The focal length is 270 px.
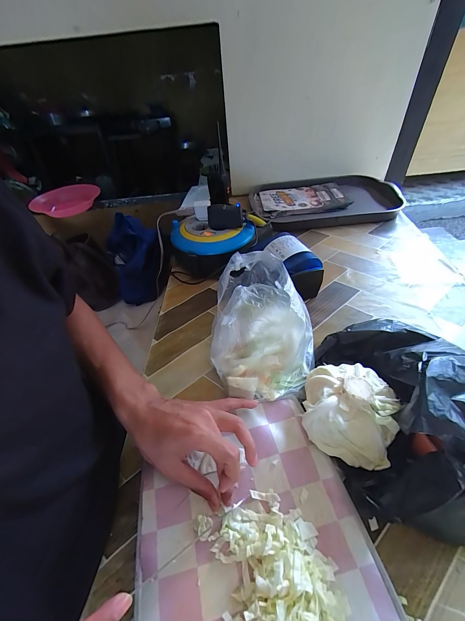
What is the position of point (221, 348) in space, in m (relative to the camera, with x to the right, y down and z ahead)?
(-0.016, 0.053, 0.377)

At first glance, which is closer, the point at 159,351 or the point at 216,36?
the point at 159,351

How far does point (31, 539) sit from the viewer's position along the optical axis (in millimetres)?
199

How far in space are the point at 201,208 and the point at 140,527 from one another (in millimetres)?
531

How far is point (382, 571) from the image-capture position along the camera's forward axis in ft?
0.80

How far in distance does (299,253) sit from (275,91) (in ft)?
1.12

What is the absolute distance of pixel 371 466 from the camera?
0.935 feet

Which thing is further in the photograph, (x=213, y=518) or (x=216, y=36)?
(x=216, y=36)

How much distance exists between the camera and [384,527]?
26.9 cm

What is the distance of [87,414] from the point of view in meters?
0.27

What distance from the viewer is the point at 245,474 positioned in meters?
0.30

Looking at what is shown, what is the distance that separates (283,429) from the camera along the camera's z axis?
1.082 ft

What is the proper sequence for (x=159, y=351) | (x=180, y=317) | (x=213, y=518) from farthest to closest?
1. (x=180, y=317)
2. (x=159, y=351)
3. (x=213, y=518)

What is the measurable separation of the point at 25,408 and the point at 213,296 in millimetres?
378

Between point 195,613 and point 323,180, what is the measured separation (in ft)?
3.23

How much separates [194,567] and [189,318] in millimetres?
336

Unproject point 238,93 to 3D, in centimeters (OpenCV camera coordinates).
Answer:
(1.4, -52.6, 64.8)

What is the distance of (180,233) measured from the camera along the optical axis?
0.57 meters

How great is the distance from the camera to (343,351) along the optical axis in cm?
39.7

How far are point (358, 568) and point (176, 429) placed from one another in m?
0.21

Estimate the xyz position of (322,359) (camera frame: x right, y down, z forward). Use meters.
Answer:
(0.132, 0.072, 0.394)

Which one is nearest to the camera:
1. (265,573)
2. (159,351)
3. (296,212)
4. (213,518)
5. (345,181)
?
(265,573)
